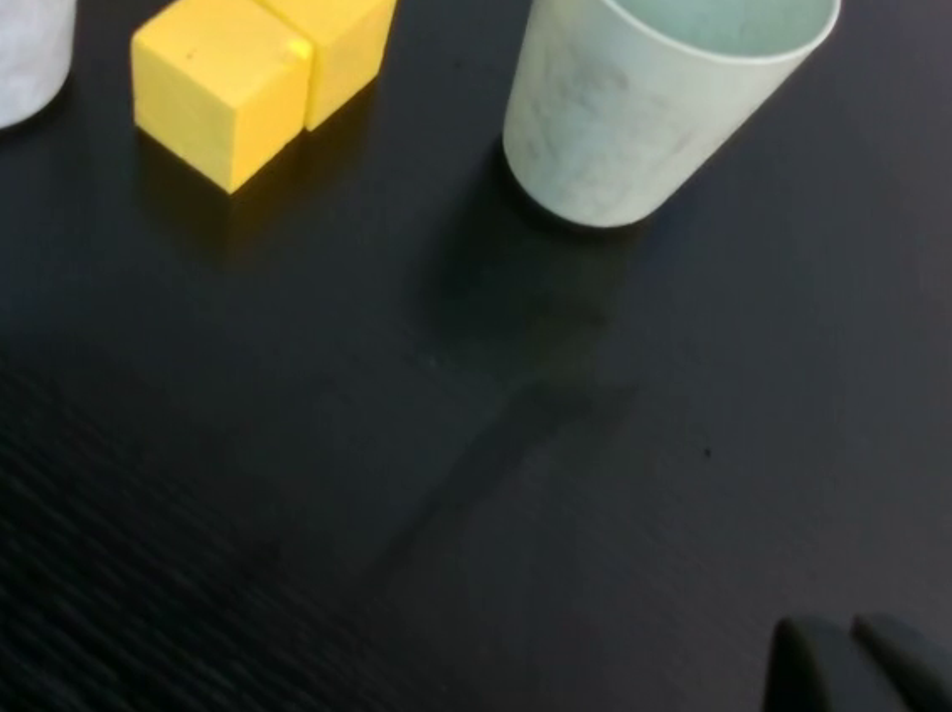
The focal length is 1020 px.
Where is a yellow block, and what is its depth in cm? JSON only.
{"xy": [218, 68], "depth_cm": 28.4}
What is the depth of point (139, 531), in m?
0.263
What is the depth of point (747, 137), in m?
0.383
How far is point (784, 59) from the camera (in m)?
0.259
